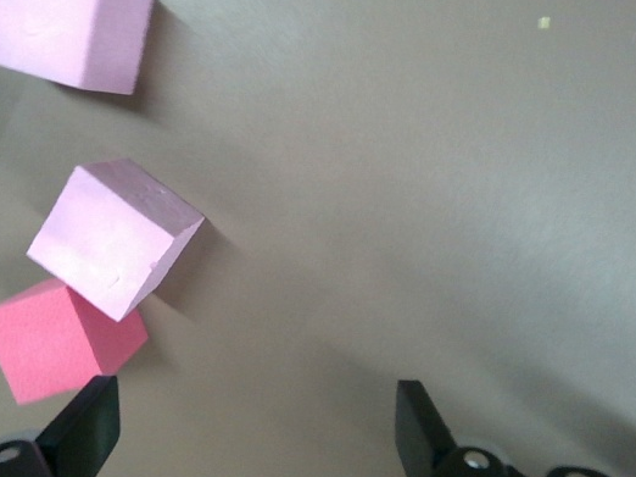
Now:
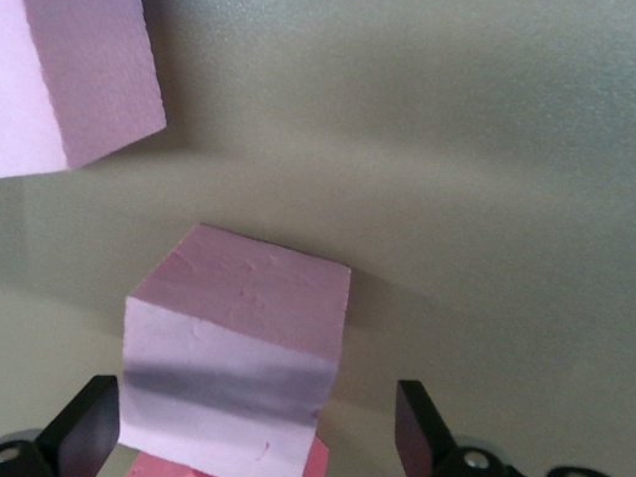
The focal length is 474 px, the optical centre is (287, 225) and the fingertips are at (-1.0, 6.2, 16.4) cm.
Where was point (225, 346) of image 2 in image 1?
[119, 211]
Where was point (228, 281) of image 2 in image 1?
[133, 187]
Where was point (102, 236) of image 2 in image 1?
[61, 142]
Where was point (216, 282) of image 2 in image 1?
[126, 184]
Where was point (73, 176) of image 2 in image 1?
[60, 100]
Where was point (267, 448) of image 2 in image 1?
[117, 280]
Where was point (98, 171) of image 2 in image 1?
[78, 103]
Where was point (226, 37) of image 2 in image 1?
[185, 62]
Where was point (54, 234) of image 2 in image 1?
[28, 128]
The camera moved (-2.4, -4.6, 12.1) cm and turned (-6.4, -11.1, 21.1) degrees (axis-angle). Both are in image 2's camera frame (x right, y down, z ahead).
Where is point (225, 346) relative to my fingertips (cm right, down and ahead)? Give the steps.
Same point in image 1: (119, 211)
Lens distortion: small
Corrected for the turn = (119, 211) rotated by (6.4, 11.1, -21.1) degrees = (211, 203)
Disparity in y = 203 − 346 = -143 px
Pixels from centre = 203 − 225 = -22 px
Depth = (focal length × move down − pixels from centre × move ahead) / disparity = (474 × (-4.6) − (-22) × 12.1) / (-143) = (-2180.4 − (-266.2)) / (-143) = -1914.2 / (-143) = 13.4 cm
Right of the camera = (x − centre x) × depth / focal length = (225 − 287) × 13.4 / 474 = -1.8 cm
Down from the camera = (y − centre y) × depth / focal length = (346 − 225) × 13.4 / 474 = 3.4 cm
From the fingertips = (right, down, depth) − fingertips = (-1.8, 3.4, 13.4) − (-1.0, 6.2, 16.4) = (-0.8, -2.8, -3.0) cm
Between the fingers? no
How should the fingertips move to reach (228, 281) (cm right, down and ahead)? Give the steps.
Same point in image 1: (133, 187)
Lens distortion: small
Corrected for the turn = (133, 187) rotated by (6.4, 11.1, -21.1) degrees = (214, 177)
Disparity in y = 177 − 281 = -104 px
Pixels from centre = 177 − 225 = -48 px
Depth = (focal length × move down − pixels from centre × move ahead) / disparity = (474 × (-4.6) − (-48) × 12.1) / (-104) = (-2180.4 − (-580.8)) / (-104) = -1599.6 / (-104) = 15.4 cm
Right of the camera = (x − centre x) × depth / focal length = (228 − 287) × 15.4 / 474 = -1.9 cm
Down from the camera = (y − centre y) × depth / focal length = (281 − 225) × 15.4 / 474 = 1.8 cm
From the fingertips = (right, down, depth) − fingertips = (-1.9, 1.8, 15.4) − (-1.0, 6.2, 16.4) = (-0.9, -4.4, -1.0) cm
Between the fingers? no
